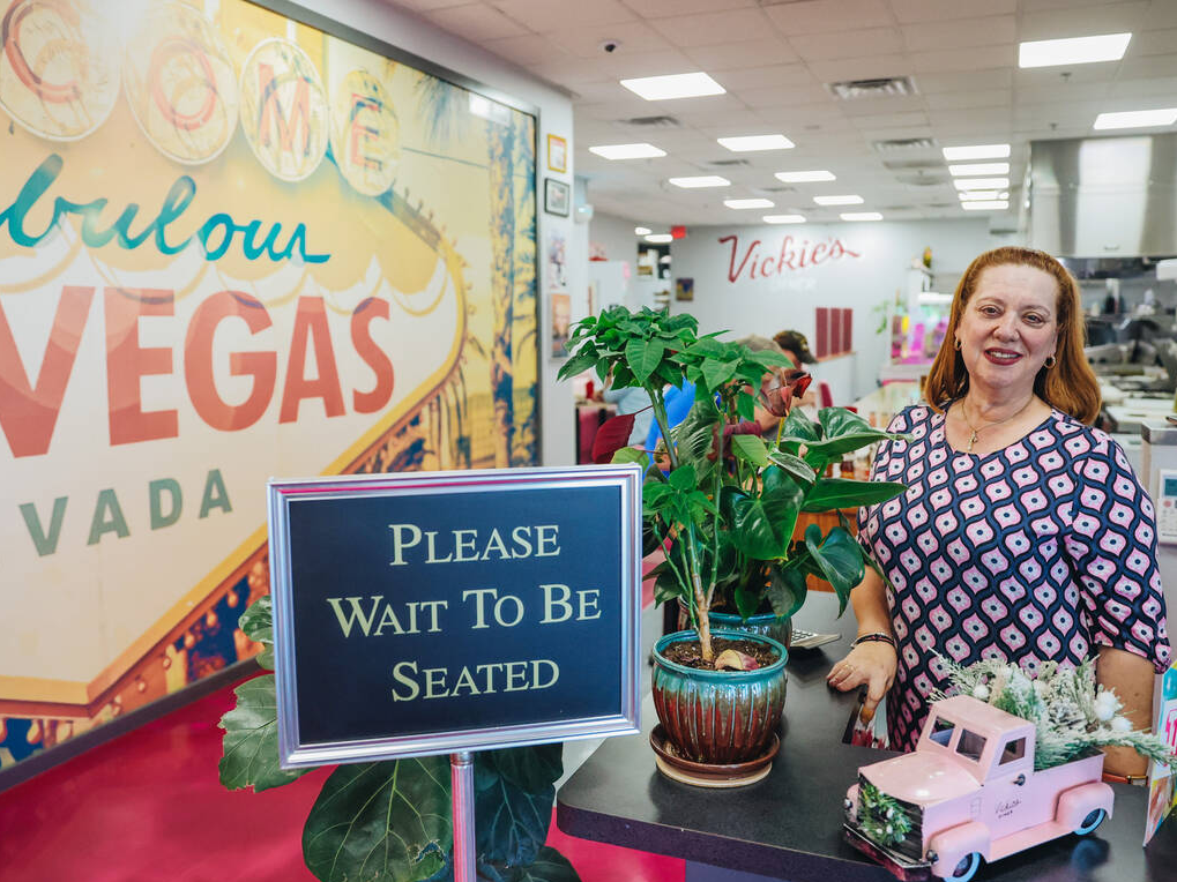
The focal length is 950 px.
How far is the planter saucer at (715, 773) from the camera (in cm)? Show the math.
Endpoints: (649, 741), (779, 750)
Actual size ≈ 16.5 cm
Size in pixels = √((779 − 649)² + (750 − 741)²) = 130 px
Distance = focal length × actual size ÷ size in pixels = 950 × 16.5 ÷ 130 = 120.6 cm
